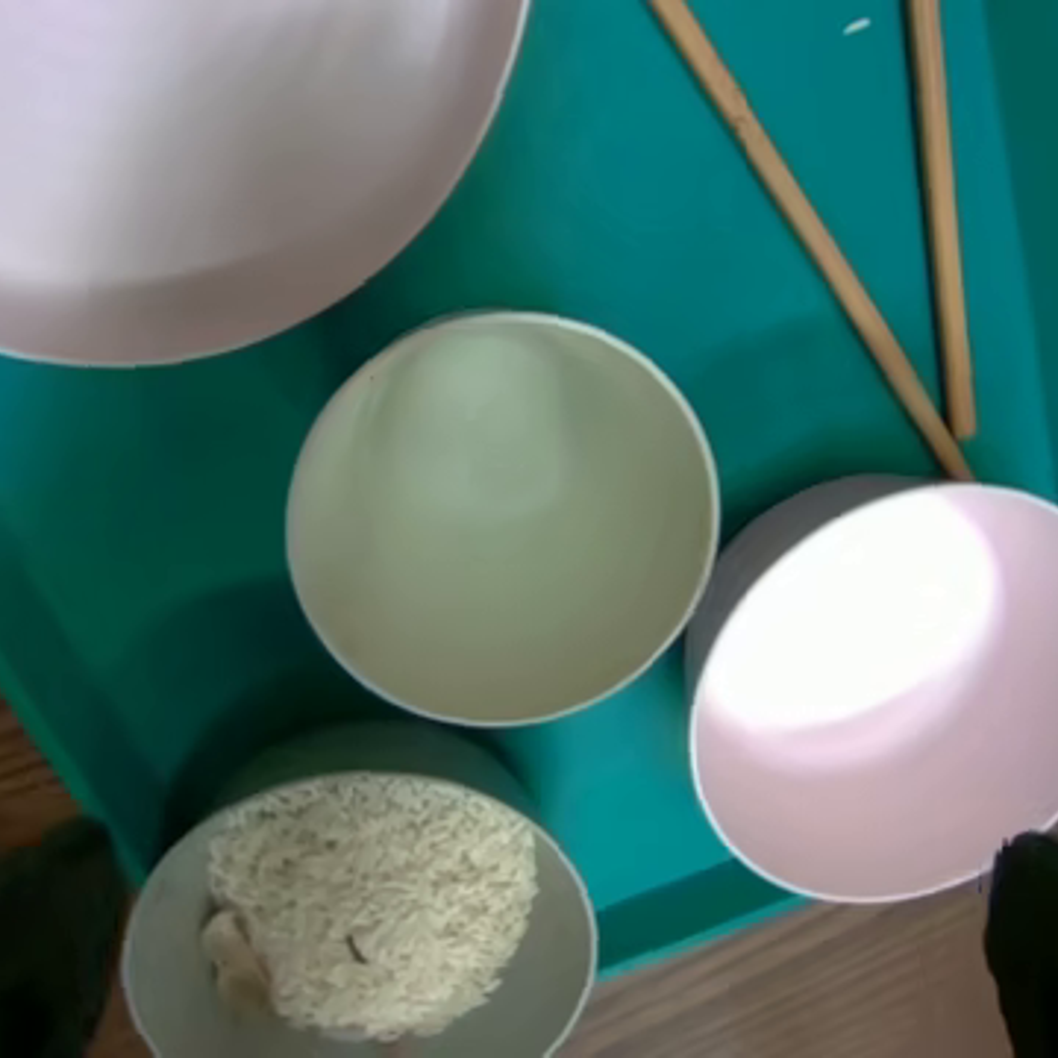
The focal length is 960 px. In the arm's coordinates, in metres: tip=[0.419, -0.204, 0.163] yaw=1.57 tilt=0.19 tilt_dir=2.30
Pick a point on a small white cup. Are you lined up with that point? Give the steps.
Small white cup: pixel (498, 515)
Spot straight below the gripper: (469, 461)
Offset right in the image ≈ 0.007 m
Offset up in the image ≈ -0.015 m
Image right, in the arm's axes = (cos(yaw), sin(yaw)) = (cos(1.57), sin(1.57)) = (0.001, 1.000)
Image up, in the arm's axes = (-sin(yaw), cos(yaw)) = (-1.000, 0.001)
Move = offset right × image right + offset up × image up = 0.007 × (0.001, 1.000) + (-0.015) × (-1.000, 0.001) = (0.015, 0.007) m
Target = tip + move = (0.419, -0.204) + (0.015, 0.007) = (0.434, -0.197) m
Distance to move = √(0.015² + 0.007²) = 0.017 m
Lined up (within 0.02 m)? 0.017 < 0.02, so yes
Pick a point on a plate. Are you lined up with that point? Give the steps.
Plate: pixel (89, 148)
Spot straight below the gripper: (469, 461)
Offset right in the image ≈ -0.082 m
Offset up in the image ≈ 0.074 m
Image right, in the arm's axes = (cos(yaw), sin(yaw)) = (cos(1.57), sin(1.57)) = (0.001, 1.000)
Image up, in the arm's axes = (-sin(yaw), cos(yaw)) = (-1.000, 0.001)
Move = offset right × image right + offset up × image up = -0.082 × (0.001, 1.000) + 0.074 × (-1.000, 0.001) = (-0.074, -0.082) m
Target = tip + move = (0.419, -0.204) + (-0.074, -0.082) = (0.345, -0.286) m
Distance to move = √((-0.074)² + (-0.082)²) = 0.110 m
Lined up (within 0.02 m)? 0.110 ≥ 0.02, so no
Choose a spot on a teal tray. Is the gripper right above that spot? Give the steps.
Teal tray: pixel (589, 239)
Spot straight below the gripper: (469, 461)
Offset right in the image ≈ 0.030 m
Offset up in the image ≈ 0.055 m
Image right, in the arm's axes = (cos(yaw), sin(yaw)) = (cos(1.57), sin(1.57)) = (0.001, 1.000)
Image up, in the arm's axes = (-sin(yaw), cos(yaw)) = (-1.000, 0.001)
Move = offset right × image right + offset up × image up = 0.030 × (0.001, 1.000) + 0.055 × (-1.000, 0.001) = (-0.055, 0.030) m
Target = tip + move = (0.419, -0.204) + (-0.055, 0.030) = (0.364, -0.174) m
Distance to move = √((-0.055)² + 0.030²) = 0.063 m
Lined up (within 0.02 m)? 0.063 ≥ 0.02, so no
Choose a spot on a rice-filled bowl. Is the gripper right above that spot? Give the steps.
Rice-filled bowl: pixel (365, 912)
Spot straight below the gripper: (469, 461)
Offset right in the image ≈ -0.033 m
Offset up in the image ≈ -0.131 m
Image right, in the arm's axes = (cos(yaw), sin(yaw)) = (cos(1.57), sin(1.57)) = (0.001, 1.000)
Image up, in the arm's axes = (-sin(yaw), cos(yaw)) = (-1.000, 0.001)
Move = offset right × image right + offset up × image up = -0.033 × (0.001, 1.000) + (-0.131) × (-1.000, 0.001) = (0.131, -0.033) m
Target = tip + move = (0.419, -0.204) + (0.131, -0.033) = (0.550, -0.237) m
Distance to move = √(0.131² + (-0.033)²) = 0.135 m
Lined up (within 0.02 m)? 0.135 ≥ 0.02, so no
